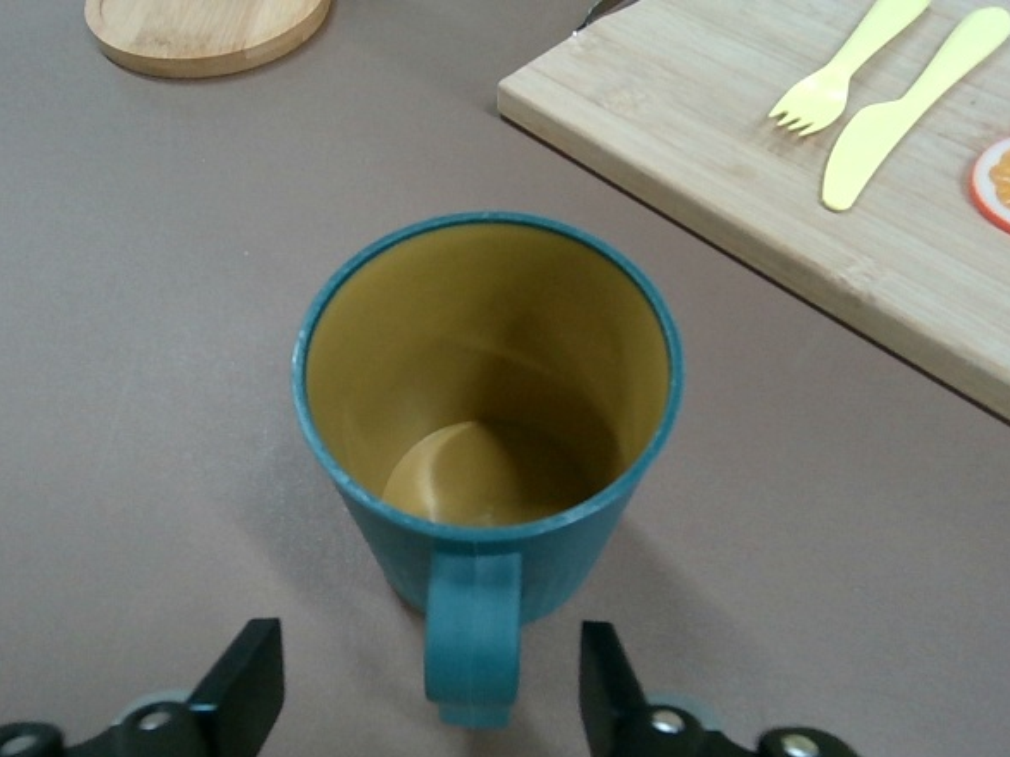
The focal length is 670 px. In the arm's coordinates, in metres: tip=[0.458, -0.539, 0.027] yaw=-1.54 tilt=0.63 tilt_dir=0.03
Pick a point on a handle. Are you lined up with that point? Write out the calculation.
Handle: pixel (472, 635)
Spot straight below the gripper: (429, 672)
Error right in the image ≈ 0.011 m
Error up in the image ≈ -0.002 m
Image right, in the arm's axes = (cos(yaw), sin(yaw)) = (cos(-1.54), sin(-1.54)) = (0.031, -1.000)
Image up, in the arm's axes = (-sin(yaw), cos(yaw)) = (1.000, 0.031)
Move = error right × image right + error up × image up = 0.011 × (0.031, -1.000) + (-0.002) × (1.000, 0.031) = (-0.002, -0.011) m
New position = tip + move = (0.458, -0.539) + (-0.002, -0.011) = (0.456, -0.550) m
Length of the move = √((-0.002)² + (-0.011)²) = 0.011 m
Lined up (within 0.02 m)? 0.011 < 0.02, so yes
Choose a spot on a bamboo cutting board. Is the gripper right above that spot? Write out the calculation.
Bamboo cutting board: pixel (659, 95)
Spot straight below the gripper: (429, 672)
Error right in the image ≈ 0.104 m
Error up in the image ≈ 0.260 m
Image right, in the arm's axes = (cos(yaw), sin(yaw)) = (cos(-1.54), sin(-1.54)) = (0.031, -1.000)
Image up, in the arm's axes = (-sin(yaw), cos(yaw)) = (1.000, 0.031)
Move = error right × image right + error up × image up = 0.104 × (0.031, -1.000) + 0.260 × (1.000, 0.031) = (0.263, -0.096) m
New position = tip + move = (0.458, -0.539) + (0.263, -0.096) = (0.721, -0.635) m
Length of the move = √(0.263² + (-0.096)²) = 0.280 m
Lined up (within 0.02 m)? 0.280 ≥ 0.02, so no
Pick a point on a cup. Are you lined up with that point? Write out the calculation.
Cup: pixel (487, 374)
Spot straight below the gripper: (429, 672)
Error right in the image ≈ 0.017 m
Error up in the image ≈ 0.091 m
Image right, in the arm's axes = (cos(yaw), sin(yaw)) = (cos(-1.54), sin(-1.54)) = (0.031, -1.000)
Image up, in the arm's axes = (-sin(yaw), cos(yaw)) = (1.000, 0.031)
Move = error right × image right + error up × image up = 0.017 × (0.031, -1.000) + 0.091 × (1.000, 0.031) = (0.092, -0.014) m
New position = tip + move = (0.458, -0.539) + (0.092, -0.014) = (0.550, -0.553) m
Length of the move = √(0.092² + (-0.014)²) = 0.093 m
Lined up (within 0.02 m)? 0.093 ≥ 0.02, so no
